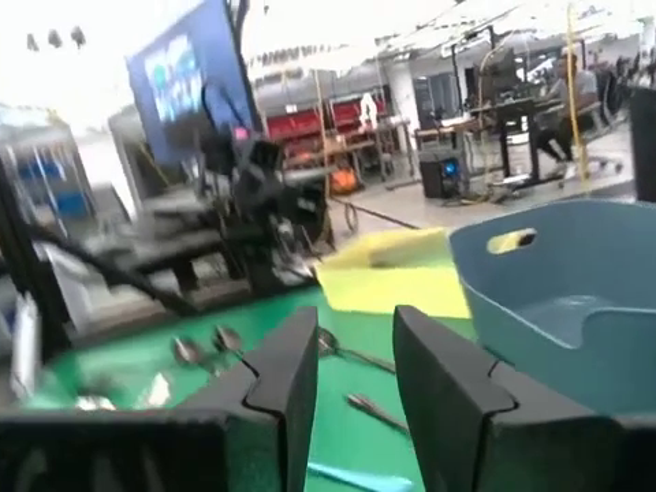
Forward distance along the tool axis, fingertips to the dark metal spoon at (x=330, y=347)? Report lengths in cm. 35.2 centimetres
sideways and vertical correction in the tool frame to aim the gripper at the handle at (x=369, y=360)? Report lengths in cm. right by 5.0 centimetres, down by 22.4 centimetres
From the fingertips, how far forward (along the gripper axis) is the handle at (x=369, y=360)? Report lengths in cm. 30.9 centimetres
